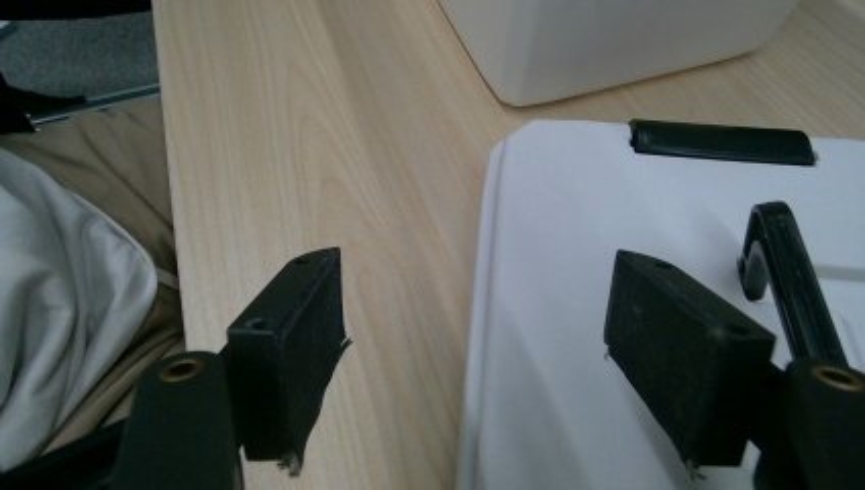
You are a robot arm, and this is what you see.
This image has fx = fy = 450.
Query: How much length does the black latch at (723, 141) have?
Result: 7.0 centimetres
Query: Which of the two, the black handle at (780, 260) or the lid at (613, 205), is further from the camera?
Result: The lid
